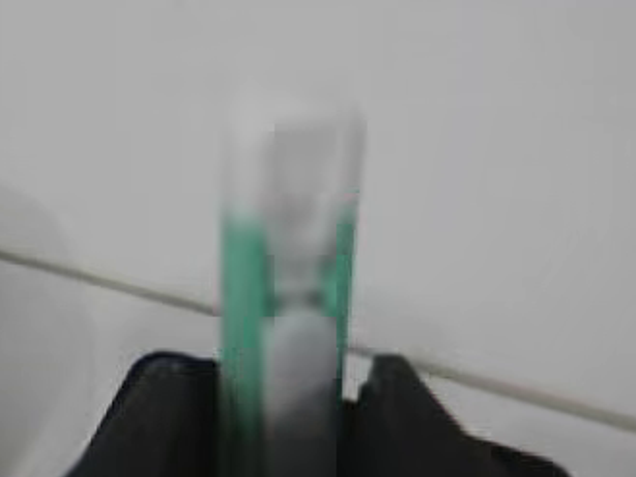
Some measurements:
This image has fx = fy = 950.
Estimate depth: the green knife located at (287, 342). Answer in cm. Roughly 10.7 centimeters from the viewpoint.
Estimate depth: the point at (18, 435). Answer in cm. Roughly 27.1 centimeters from the viewpoint.
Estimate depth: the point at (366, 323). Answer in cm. Roughly 28.7 centimeters from the viewpoint.
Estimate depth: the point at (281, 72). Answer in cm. Roughly 37.3 centimeters from the viewpoint.
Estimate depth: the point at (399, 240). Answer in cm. Roughly 30.8 centimeters from the viewpoint.
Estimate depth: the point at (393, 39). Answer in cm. Roughly 38.1 centimeters from the viewpoint.
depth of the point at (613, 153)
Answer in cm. The camera is 32.7 centimeters from the point at (613, 153).
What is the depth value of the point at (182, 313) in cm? Roughly 29.5 centimeters from the viewpoint.
